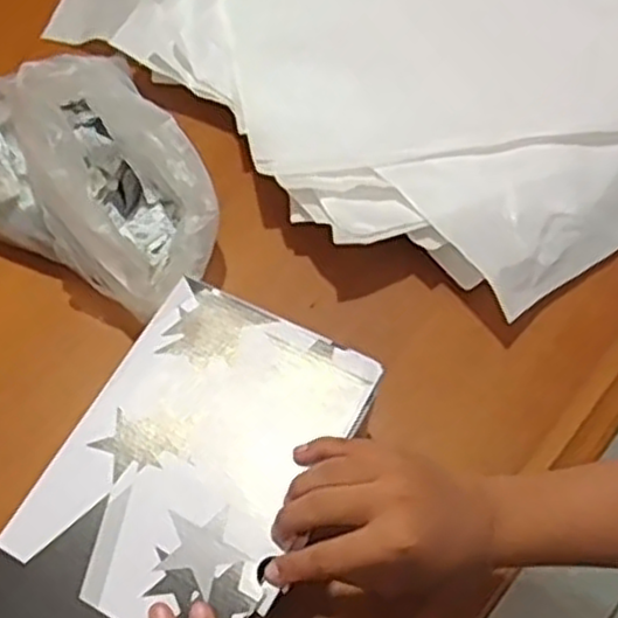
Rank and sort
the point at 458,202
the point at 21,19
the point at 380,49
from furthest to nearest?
1. the point at 21,19
2. the point at 380,49
3. the point at 458,202

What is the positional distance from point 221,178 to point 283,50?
0.398 feet

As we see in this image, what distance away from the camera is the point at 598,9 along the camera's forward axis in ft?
2.427

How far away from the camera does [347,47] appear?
725 millimetres

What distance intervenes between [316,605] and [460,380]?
19.8 centimetres

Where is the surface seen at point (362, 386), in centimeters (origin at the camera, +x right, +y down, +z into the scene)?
(3.1, 4.7, 49.9)

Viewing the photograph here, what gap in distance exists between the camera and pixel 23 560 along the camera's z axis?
447mm

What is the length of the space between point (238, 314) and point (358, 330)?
0.134 m

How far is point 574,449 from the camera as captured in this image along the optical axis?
60.4 cm

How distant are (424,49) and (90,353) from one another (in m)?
0.371

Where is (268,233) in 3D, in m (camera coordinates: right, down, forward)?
(-0.035, -0.060, 0.681)

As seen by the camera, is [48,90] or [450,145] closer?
[48,90]

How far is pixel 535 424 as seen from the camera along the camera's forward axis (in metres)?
0.608

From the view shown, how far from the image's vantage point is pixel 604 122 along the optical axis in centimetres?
68.7

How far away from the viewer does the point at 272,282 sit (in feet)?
2.168

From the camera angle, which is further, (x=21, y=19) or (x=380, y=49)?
(x=21, y=19)

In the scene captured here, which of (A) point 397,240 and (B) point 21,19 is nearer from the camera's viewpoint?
(A) point 397,240

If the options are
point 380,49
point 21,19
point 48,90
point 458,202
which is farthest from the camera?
point 21,19

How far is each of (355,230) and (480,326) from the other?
11.9 centimetres

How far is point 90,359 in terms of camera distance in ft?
2.043

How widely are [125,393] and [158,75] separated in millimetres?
337

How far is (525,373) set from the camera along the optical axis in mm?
625

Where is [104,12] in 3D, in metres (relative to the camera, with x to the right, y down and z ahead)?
(-0.187, -0.267, 0.762)
